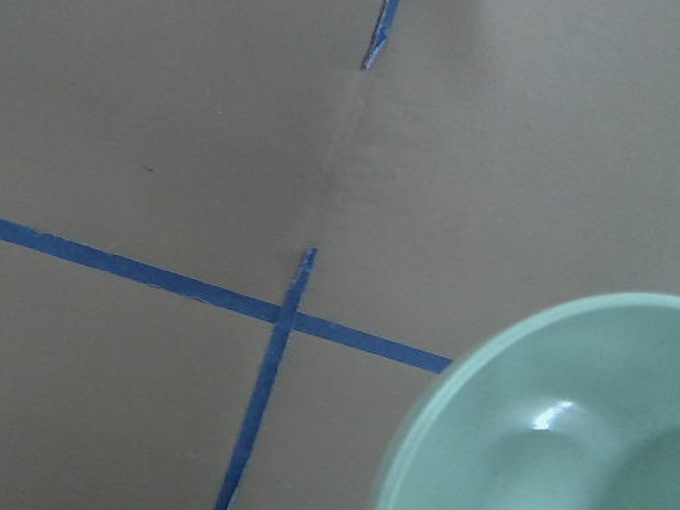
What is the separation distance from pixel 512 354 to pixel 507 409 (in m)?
0.02

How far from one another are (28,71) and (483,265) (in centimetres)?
26.9

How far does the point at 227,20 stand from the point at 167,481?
0.807ft

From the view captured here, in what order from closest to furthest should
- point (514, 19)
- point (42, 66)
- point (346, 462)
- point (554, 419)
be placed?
point (554, 419) → point (42, 66) → point (346, 462) → point (514, 19)

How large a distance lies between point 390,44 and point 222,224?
0.14 meters

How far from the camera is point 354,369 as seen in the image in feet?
1.14

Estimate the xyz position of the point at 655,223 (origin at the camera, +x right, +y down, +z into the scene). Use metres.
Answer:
(0.200, -0.020, 0.400)

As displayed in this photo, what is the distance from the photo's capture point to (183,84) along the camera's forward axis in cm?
32.7

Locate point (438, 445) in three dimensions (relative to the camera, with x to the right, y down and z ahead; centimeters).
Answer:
(3.1, 6.1, 20.2)

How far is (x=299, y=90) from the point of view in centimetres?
34.3

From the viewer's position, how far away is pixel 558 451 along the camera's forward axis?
0.684 ft

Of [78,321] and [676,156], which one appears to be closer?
[78,321]

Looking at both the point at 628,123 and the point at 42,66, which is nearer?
the point at 42,66

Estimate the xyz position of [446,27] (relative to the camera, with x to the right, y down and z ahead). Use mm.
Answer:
(63, -135, 367)

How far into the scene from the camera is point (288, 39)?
1.123 ft

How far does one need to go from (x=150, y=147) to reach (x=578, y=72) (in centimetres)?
26.4

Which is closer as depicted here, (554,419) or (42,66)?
(554,419)

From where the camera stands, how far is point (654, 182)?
40.1 centimetres

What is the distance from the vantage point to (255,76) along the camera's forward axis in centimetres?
33.7

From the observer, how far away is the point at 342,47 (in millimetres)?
350

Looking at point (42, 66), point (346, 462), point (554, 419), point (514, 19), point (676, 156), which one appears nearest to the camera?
point (554, 419)

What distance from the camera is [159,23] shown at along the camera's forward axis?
324 millimetres

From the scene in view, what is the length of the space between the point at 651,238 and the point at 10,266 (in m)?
0.37
